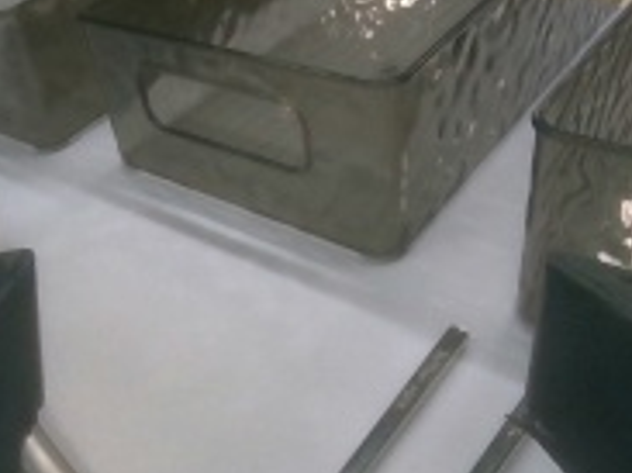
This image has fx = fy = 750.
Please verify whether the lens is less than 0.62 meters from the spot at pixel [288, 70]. Yes.
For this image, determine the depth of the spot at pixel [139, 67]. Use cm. 30.0
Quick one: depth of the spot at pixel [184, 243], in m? 0.307
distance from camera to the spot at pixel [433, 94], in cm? 26.4
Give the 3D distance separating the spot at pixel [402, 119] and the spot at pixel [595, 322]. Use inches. 6.7
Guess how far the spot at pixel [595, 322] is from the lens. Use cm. 8.8
